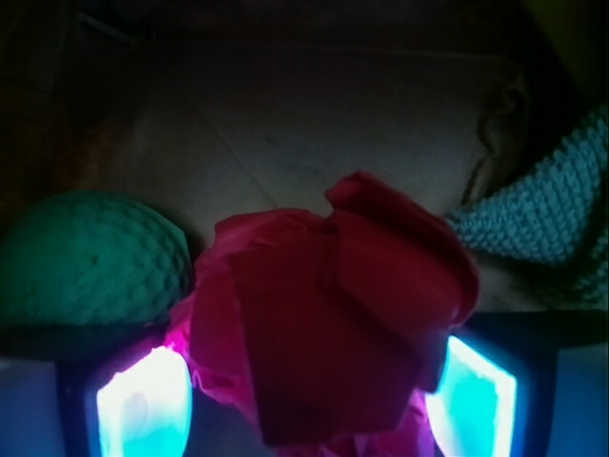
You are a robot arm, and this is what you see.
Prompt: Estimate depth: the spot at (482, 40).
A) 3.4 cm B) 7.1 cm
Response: B

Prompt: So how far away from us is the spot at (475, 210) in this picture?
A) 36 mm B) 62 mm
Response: B

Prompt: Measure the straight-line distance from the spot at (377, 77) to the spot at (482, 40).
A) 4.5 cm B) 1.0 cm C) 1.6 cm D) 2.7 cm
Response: D

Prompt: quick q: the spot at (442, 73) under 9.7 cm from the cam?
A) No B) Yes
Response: B

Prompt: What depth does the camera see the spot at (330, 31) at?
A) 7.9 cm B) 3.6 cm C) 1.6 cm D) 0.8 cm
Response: A

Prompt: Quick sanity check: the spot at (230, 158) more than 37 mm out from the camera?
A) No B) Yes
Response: B

